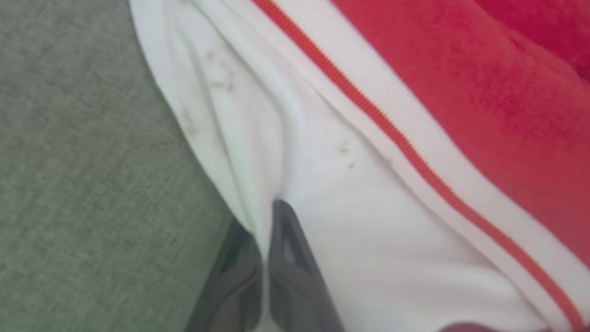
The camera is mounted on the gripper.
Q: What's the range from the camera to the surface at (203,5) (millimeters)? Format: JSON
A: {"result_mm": 87}
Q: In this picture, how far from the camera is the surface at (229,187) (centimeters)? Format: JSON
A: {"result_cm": 8.8}
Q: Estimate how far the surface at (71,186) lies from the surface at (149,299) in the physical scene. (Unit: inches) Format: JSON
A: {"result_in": 1.2}
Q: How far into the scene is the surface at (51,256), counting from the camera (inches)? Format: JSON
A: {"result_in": 3.0}
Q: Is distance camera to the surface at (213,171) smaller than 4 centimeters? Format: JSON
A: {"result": false}
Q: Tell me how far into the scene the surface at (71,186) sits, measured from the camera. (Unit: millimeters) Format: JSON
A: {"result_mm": 80}
